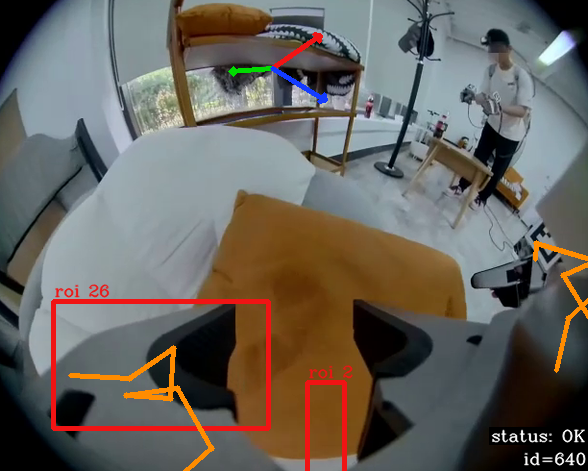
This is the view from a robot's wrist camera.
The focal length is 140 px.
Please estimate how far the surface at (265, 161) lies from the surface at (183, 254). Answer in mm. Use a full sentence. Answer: The distance of the surface at (265, 161) from the surface at (183, 254) is about 235 mm.
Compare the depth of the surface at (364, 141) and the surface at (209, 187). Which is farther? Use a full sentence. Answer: Of the two, the surface at (364, 141) and the surface at (209, 187), the farther is the surface at (364, 141).
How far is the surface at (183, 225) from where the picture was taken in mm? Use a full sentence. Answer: The depth of the surface at (183, 225) is 210 mm.
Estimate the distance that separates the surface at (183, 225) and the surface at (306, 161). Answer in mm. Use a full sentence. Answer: In the real scene, the surface at (183, 225) and the surface at (306, 161) are separated by 298 mm, point to point.
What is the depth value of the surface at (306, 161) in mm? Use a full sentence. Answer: Relative to the camera, the surface at (306, 161) sits at a depth of 327 mm.
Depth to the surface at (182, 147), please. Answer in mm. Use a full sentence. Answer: Judging by eye, the surface at (182, 147) is 199 mm from the camera.
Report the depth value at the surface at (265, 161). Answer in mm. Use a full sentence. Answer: From where the picture was taken, the surface at (265, 161) is about 270 mm away.
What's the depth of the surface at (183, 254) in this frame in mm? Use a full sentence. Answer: The camera sees the surface at (183, 254) at a depth of 213 mm.
